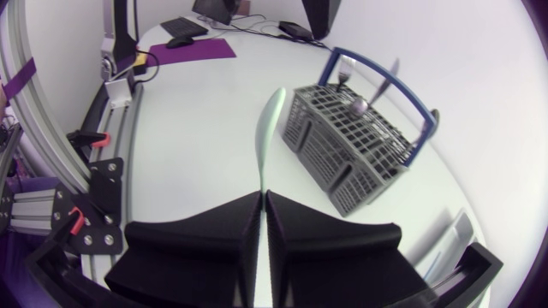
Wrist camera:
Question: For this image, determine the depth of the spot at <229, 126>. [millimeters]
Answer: The spot at <229, 126> sits about 413 mm away.

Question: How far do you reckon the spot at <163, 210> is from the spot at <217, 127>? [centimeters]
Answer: Best guess: 20.7 cm.

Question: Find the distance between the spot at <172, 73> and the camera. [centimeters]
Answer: The camera is 53.5 cm from the spot at <172, 73>.

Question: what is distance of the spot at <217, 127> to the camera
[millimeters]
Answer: I'd say 405 mm.

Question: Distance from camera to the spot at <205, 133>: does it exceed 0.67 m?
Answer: no

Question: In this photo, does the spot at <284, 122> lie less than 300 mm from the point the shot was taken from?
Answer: no

